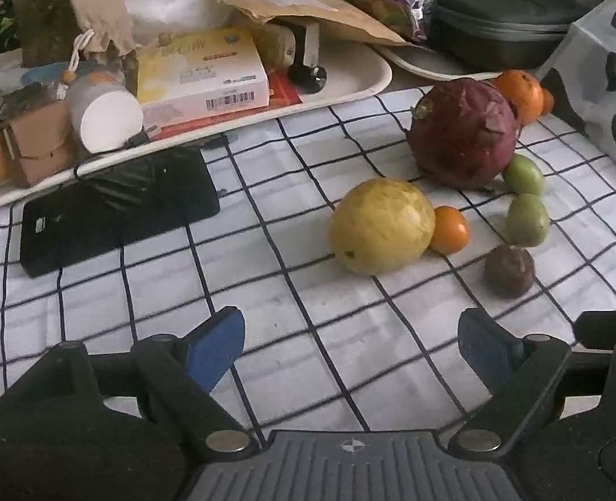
Estimate the true distance between the point at (58,492) and the point at (507,135). The distance of the point at (58,492) from the point at (507,135) is about 11.2 inches.
Find the distance between the point at (507,135) and the camera. The z-distance from the camera to the point at (507,135) is 9.8 inches.
The point at (31,178) and the point at (58,492): which is further from the camera? Between the point at (31,178) and the point at (58,492), the one lying at greater depth is the point at (31,178).
Checking: how far is the point at (20,316) from my camera right now? The point at (20,316) lies at roughly 8.8 inches from the camera.
